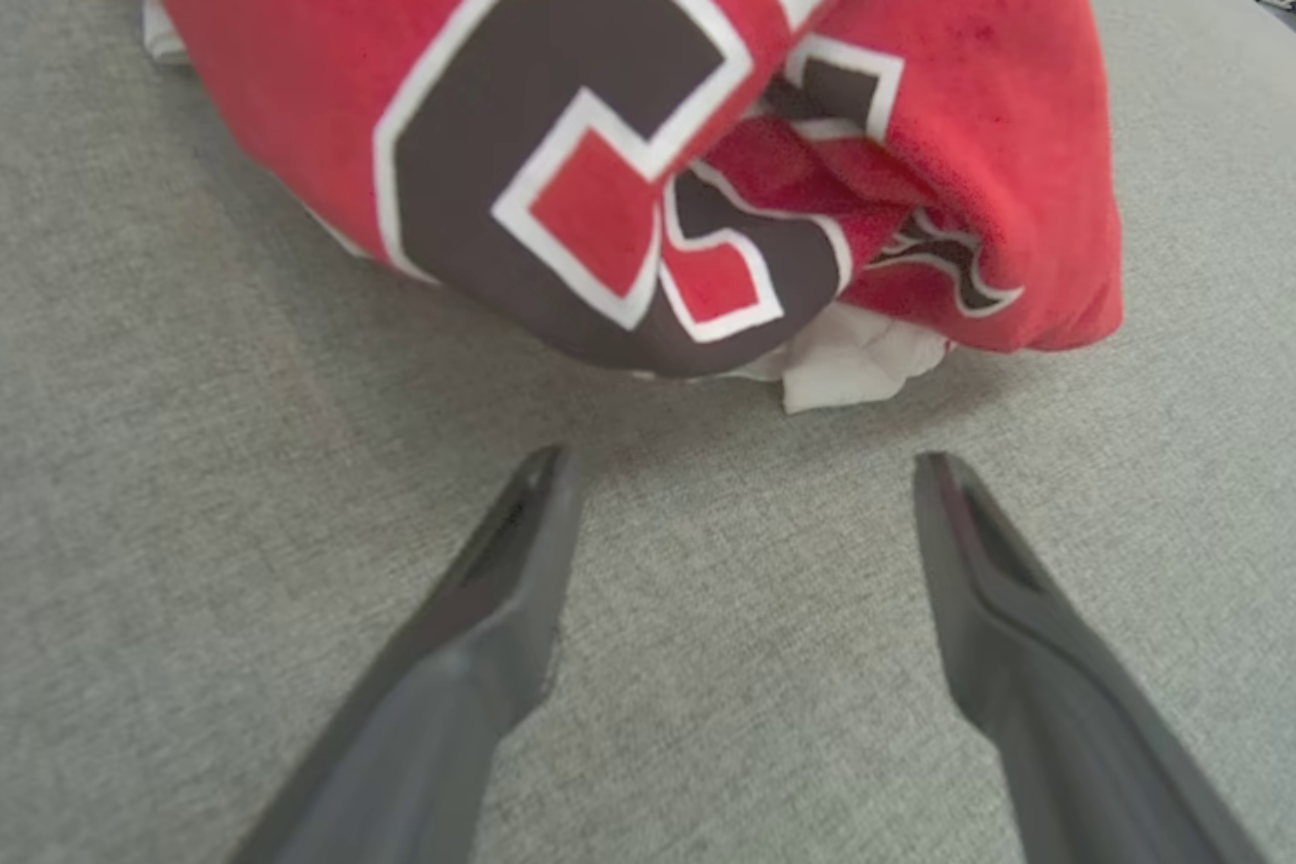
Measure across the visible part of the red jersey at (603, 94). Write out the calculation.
Physical span ~ 13.9 cm
Edges: (210, 94), (1106, 94)
Span in pixels = 1106 - 210 = 896 px
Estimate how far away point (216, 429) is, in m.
0.136
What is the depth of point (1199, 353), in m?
0.284
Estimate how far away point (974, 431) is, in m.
0.206
